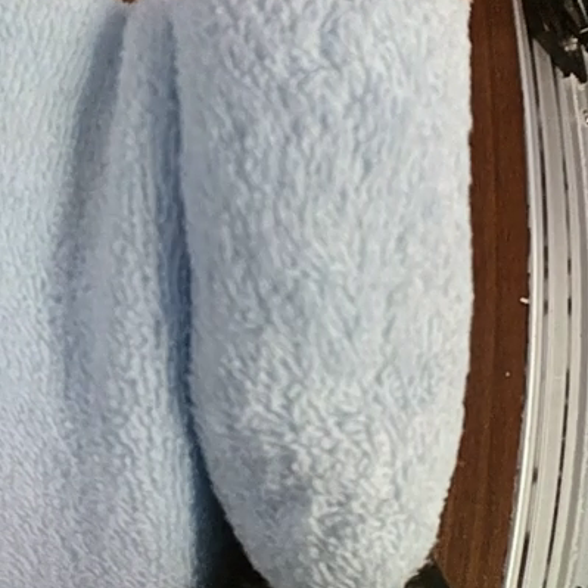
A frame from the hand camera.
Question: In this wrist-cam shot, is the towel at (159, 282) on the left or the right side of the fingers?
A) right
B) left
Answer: B

